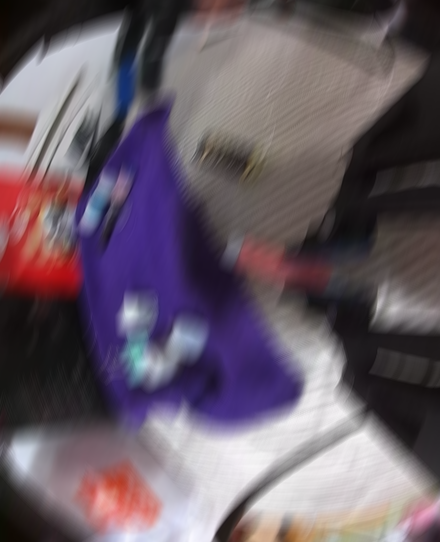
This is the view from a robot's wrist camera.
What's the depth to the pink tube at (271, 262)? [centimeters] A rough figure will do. 12 centimeters
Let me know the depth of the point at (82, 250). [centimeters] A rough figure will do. 26 centimeters
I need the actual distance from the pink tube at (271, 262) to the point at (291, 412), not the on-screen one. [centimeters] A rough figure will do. 11 centimeters
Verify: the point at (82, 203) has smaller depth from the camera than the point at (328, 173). No
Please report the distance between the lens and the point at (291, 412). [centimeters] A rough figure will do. 13 centimeters
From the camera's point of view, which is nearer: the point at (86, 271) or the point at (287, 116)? The point at (287, 116)
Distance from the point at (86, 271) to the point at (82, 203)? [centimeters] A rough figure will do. 13 centimeters
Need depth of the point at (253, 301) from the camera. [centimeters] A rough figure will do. 15 centimeters
